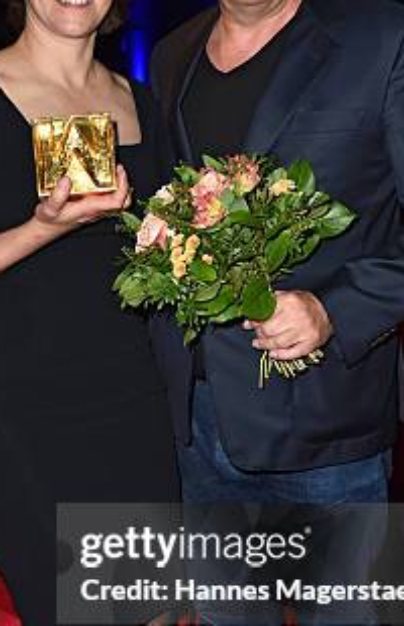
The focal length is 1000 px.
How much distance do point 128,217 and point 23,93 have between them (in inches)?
12.6

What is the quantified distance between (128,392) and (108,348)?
0.09 metres

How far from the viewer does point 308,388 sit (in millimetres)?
1796

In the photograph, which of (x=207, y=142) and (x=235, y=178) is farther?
(x=207, y=142)

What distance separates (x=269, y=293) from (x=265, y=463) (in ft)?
1.44

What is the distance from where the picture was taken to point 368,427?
72.8 inches

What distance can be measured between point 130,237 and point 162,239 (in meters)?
0.27

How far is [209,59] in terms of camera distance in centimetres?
199

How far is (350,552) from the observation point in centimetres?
186

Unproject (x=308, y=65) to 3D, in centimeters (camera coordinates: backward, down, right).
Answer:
(-178, -43, 18)

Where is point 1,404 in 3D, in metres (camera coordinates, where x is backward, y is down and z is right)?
(-1.60, 0.15, -0.32)

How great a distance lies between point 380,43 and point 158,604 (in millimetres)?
1064

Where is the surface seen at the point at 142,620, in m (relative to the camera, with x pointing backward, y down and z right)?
(-1.76, 0.55, -0.11)

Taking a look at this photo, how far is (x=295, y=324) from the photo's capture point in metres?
1.61

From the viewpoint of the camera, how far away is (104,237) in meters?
1.70

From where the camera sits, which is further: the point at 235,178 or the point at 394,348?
the point at 394,348

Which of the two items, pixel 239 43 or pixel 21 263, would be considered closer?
pixel 21 263

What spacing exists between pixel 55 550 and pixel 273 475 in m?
0.45

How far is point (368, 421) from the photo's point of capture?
1847 millimetres

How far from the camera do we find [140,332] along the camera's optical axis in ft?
5.76

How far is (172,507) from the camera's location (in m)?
1.82
